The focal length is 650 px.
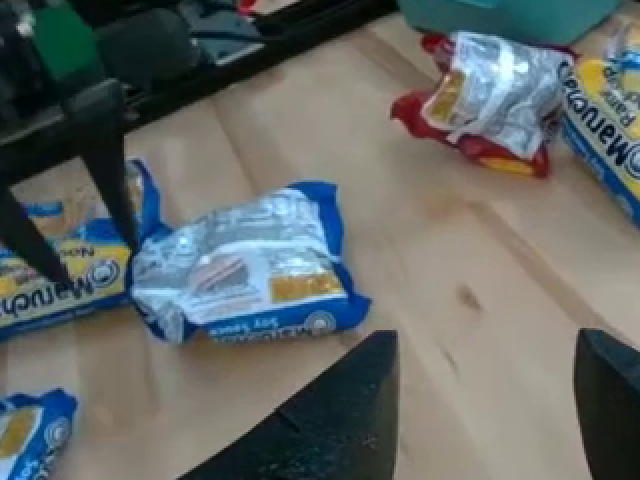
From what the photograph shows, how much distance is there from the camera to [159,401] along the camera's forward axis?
375 millimetres

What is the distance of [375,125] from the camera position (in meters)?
0.502

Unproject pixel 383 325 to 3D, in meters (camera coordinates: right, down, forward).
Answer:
(0.035, 0.046, 0.356)

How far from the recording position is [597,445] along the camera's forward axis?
87mm

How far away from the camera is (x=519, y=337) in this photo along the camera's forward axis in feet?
1.041

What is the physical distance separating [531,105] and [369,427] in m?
0.356

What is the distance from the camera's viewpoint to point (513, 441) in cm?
28.0

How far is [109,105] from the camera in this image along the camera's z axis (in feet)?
1.097

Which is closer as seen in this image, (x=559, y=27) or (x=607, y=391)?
(x=607, y=391)

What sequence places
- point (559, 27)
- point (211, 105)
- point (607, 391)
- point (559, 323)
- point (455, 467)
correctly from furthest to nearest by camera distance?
point (211, 105)
point (559, 27)
point (559, 323)
point (455, 467)
point (607, 391)

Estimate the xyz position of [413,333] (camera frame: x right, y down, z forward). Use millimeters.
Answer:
(50, 49, 344)

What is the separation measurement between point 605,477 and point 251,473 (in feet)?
0.169

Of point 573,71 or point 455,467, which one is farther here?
point 573,71

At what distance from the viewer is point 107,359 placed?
415 millimetres

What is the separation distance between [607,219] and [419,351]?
0.435 feet

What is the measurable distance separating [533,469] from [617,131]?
186 millimetres

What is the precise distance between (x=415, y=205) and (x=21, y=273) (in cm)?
24.9

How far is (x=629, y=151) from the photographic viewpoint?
330mm

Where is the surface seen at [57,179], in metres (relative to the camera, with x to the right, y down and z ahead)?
(-0.217, -0.051, 0.602)

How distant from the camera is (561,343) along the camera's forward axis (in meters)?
0.306

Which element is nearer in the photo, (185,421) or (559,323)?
(559,323)

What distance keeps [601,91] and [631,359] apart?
31.0cm

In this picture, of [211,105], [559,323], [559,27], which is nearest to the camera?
[559,323]
